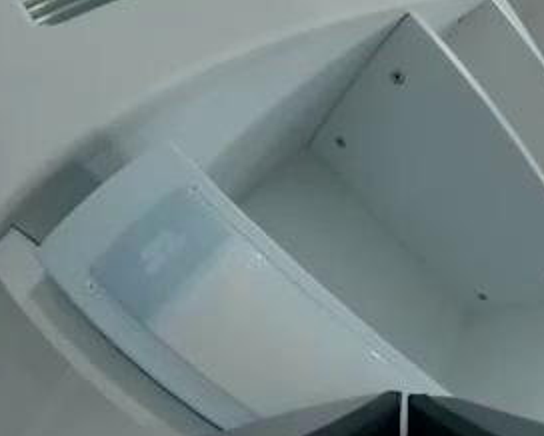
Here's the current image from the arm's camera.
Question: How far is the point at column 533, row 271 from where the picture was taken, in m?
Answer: 0.272 metres

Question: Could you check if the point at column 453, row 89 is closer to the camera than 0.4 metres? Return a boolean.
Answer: true

